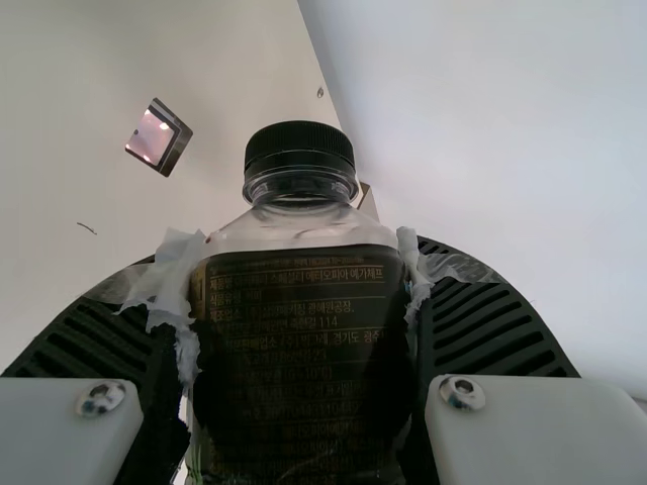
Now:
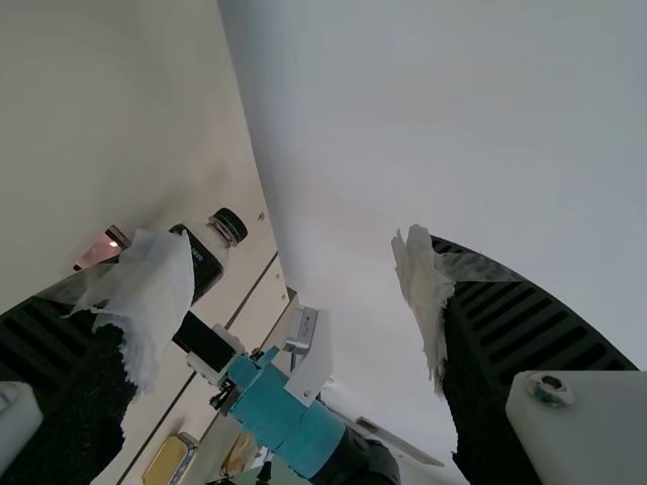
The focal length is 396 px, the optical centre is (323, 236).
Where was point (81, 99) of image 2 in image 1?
out of view
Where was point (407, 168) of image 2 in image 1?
out of view
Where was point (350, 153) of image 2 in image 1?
out of view
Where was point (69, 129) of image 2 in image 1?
out of view
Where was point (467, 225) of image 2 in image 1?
[591, 35]
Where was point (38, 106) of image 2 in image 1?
out of view
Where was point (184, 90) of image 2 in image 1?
out of view
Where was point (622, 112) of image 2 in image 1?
out of view
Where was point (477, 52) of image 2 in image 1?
out of view
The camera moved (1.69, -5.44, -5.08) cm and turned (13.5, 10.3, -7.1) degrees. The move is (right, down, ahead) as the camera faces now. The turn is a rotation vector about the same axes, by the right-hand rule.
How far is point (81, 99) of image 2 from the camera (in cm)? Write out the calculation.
Same point in image 1: out of view, so can't triangulate
Depth by eye ≈ 28.5 cm
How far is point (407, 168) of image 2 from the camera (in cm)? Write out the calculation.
Same point in image 1: out of view, so can't triangulate
Depth by eye ≈ 47.7 cm
